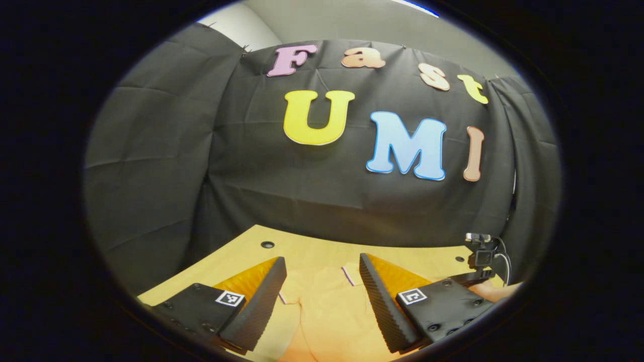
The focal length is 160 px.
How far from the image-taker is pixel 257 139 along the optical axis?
0.808 meters

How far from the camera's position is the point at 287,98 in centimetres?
77.2

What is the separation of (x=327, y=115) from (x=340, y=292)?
0.846 meters

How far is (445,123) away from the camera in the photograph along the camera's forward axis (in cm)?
61.0

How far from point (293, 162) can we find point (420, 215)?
27.05 inches

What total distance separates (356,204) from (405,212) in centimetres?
23.9

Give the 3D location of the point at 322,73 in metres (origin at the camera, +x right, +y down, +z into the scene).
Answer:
(0.003, -0.754, 0.738)

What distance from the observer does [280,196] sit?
78.5 cm

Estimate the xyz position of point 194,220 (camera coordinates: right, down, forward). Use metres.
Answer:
(-0.873, 0.276, 0.824)

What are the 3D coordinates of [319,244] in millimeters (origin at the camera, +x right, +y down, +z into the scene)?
(-12, 298, 680)

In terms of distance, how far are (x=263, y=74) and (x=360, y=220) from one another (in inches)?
48.81

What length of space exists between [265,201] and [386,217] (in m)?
0.610

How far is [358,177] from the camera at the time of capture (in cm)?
71.5

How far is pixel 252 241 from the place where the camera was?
2.022ft

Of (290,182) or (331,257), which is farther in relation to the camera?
(290,182)

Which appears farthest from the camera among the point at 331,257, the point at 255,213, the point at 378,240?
the point at 255,213

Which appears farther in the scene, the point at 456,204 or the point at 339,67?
the point at 339,67

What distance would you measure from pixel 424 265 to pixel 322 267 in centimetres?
42.8

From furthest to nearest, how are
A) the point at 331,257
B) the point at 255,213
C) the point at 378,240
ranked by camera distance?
the point at 255,213, the point at 378,240, the point at 331,257

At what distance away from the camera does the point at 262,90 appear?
814mm

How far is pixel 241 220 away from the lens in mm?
841

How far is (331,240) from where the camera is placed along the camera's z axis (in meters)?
0.741
